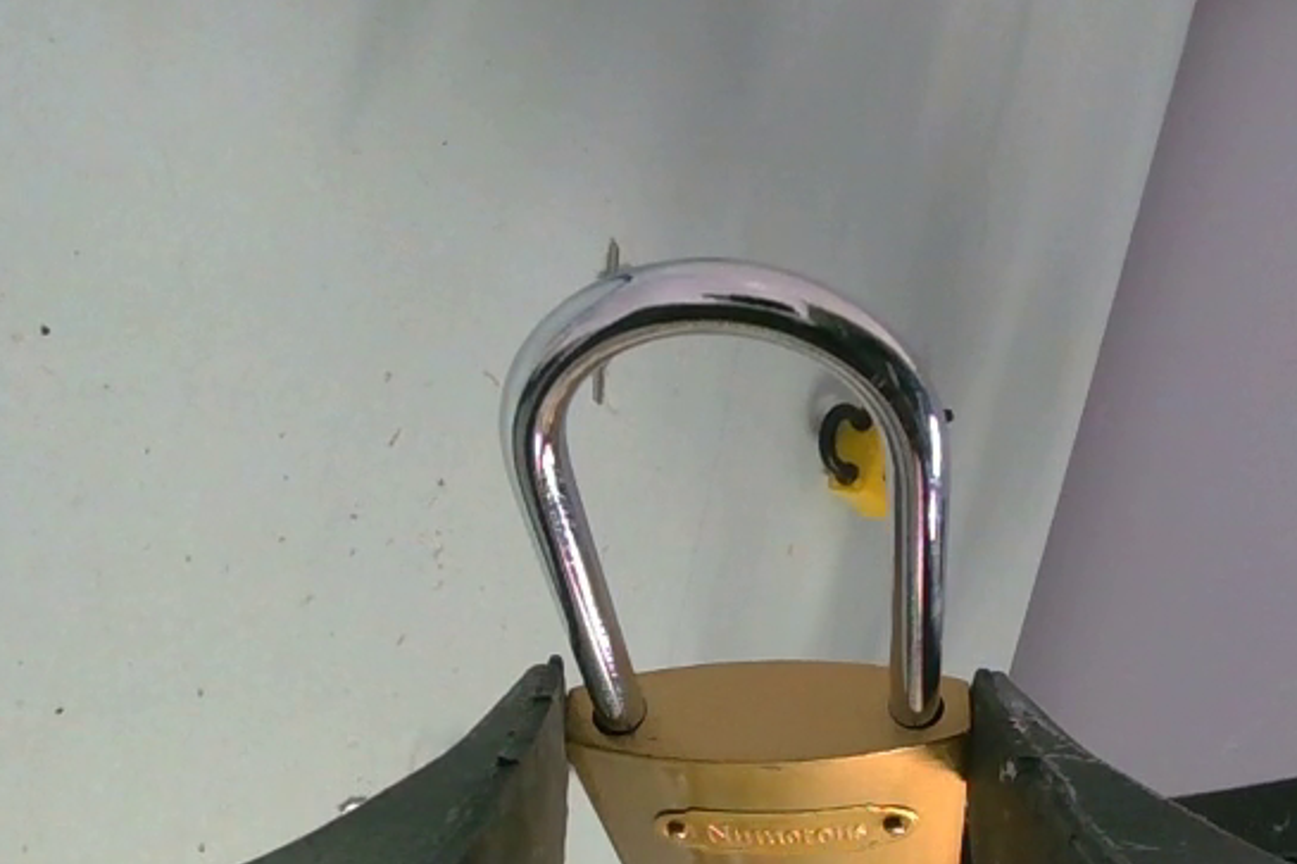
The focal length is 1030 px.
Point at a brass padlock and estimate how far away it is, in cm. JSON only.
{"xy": [772, 772], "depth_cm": 13.2}
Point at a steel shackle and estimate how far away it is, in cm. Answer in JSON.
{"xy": [703, 296], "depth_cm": 9.3}
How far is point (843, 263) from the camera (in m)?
0.453
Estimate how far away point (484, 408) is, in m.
0.312
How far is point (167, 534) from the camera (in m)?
0.243
